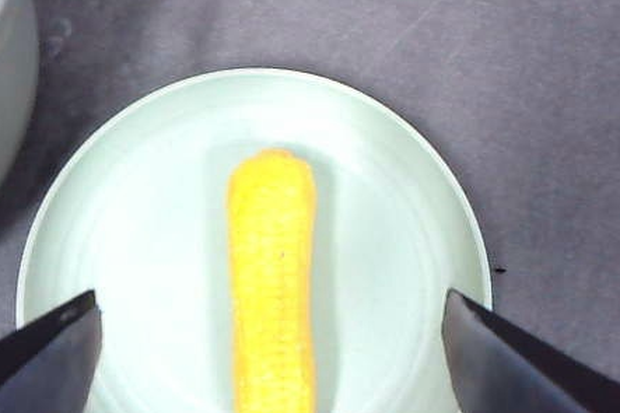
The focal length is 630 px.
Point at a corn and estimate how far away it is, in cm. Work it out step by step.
Position in the image: (272, 185)
Edges: (234, 312), (308, 312)
Span in pixels = 308 - 234 = 74 px
Actual span ≈ 3.1 cm
Distance from the camera = focal length × actual span / span in pixels = 630 × 3.1 / 74 = 26.4 cm
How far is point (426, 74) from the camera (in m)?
0.324
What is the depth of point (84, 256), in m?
0.297
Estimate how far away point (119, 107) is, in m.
0.327
